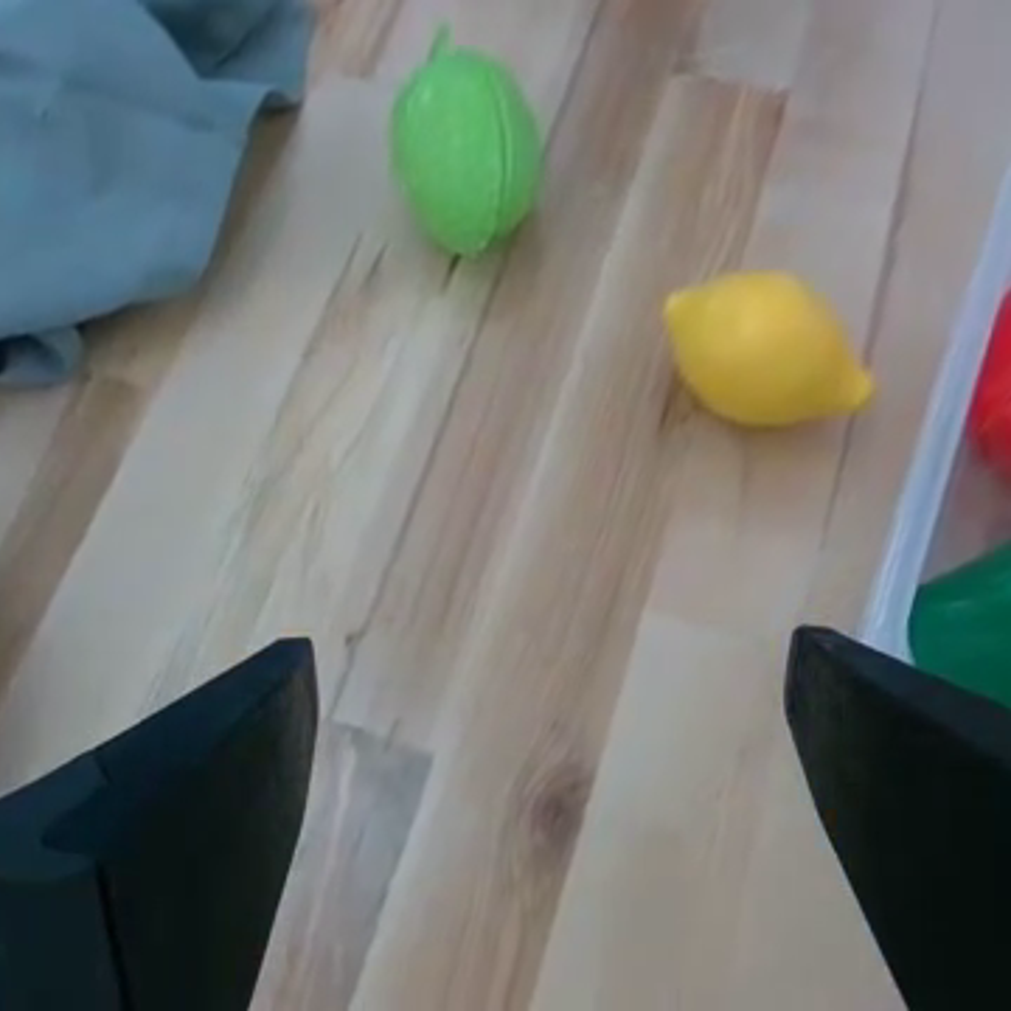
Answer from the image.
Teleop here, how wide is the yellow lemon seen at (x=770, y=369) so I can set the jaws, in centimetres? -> About 4.4cm.
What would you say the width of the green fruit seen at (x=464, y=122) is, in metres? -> About 0.055m.
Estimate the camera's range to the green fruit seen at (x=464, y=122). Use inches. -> About 11.1in.
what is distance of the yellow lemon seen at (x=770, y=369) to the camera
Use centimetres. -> About 24.9cm.
